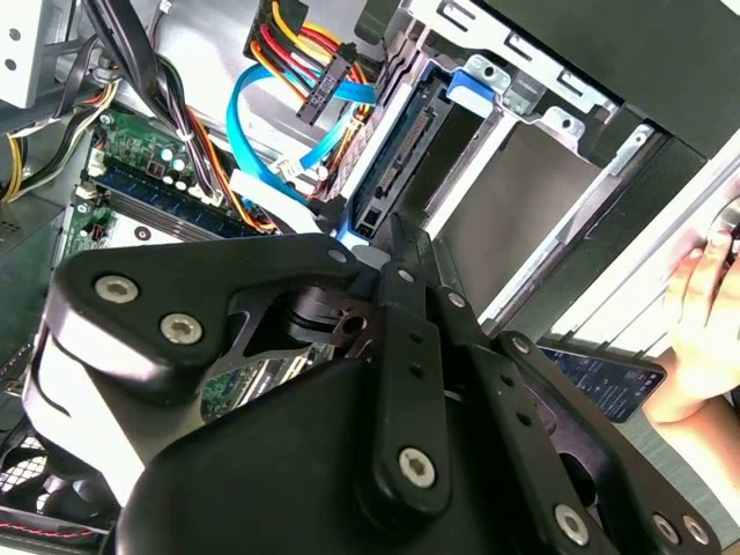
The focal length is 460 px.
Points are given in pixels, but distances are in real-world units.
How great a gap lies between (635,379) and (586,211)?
1.125 feet

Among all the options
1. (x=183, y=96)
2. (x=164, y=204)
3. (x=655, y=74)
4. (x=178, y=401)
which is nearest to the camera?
(x=178, y=401)

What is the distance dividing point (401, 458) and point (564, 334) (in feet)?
1.317

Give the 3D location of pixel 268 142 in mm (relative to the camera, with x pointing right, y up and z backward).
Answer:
(-71, 93, -324)

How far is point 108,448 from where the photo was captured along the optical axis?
0.068 meters

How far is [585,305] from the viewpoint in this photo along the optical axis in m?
0.406

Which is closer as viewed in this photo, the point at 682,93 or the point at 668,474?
the point at 682,93

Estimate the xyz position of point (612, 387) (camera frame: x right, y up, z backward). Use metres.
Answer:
(0.240, -0.112, -0.447)

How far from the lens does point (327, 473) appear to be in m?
0.065

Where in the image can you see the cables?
[235, 125]

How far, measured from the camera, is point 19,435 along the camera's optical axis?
332mm

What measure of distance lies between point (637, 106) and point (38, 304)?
434 millimetres

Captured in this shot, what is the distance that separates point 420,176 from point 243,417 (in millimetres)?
136

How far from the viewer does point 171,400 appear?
0.070 meters

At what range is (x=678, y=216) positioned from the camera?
36.3 cm

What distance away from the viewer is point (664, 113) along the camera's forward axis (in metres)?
0.151

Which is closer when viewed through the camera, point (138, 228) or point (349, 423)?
point (349, 423)

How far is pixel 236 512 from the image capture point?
0.055m
